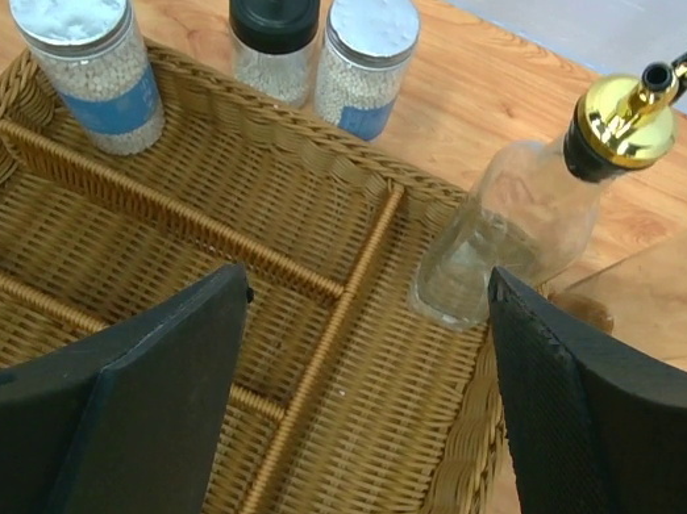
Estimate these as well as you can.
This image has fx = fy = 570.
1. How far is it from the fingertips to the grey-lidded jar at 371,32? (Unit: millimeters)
Approximately 227 millimeters
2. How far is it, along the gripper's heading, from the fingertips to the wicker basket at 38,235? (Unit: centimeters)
Approximately 15.7 centimeters
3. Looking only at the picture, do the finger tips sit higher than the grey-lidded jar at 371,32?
No
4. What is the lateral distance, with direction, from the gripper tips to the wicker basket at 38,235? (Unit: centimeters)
Left by 23.7 centimeters
